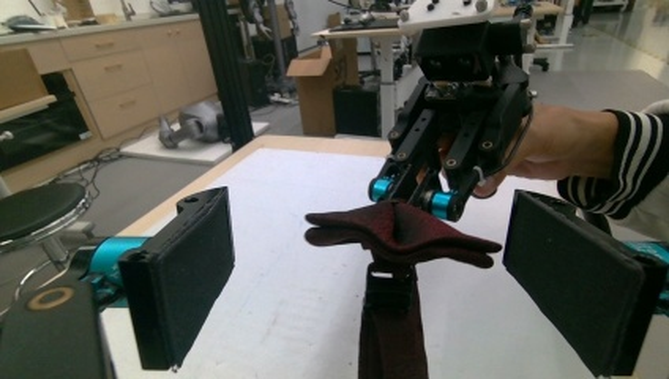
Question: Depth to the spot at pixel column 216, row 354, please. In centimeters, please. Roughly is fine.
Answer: Approximately 29 centimeters.

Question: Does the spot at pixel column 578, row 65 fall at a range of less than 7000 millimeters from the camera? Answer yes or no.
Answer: Yes.

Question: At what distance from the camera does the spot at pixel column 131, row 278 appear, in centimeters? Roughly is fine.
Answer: Roughly 6 centimeters from the viewpoint.

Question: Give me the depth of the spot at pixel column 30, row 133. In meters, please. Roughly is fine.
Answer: Roughly 2.17 meters from the viewpoint.

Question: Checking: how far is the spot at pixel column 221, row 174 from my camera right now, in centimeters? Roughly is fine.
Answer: Close to 62 centimeters.

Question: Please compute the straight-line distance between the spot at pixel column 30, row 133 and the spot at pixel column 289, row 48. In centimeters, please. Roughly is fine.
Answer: Around 236 centimeters, point to point.

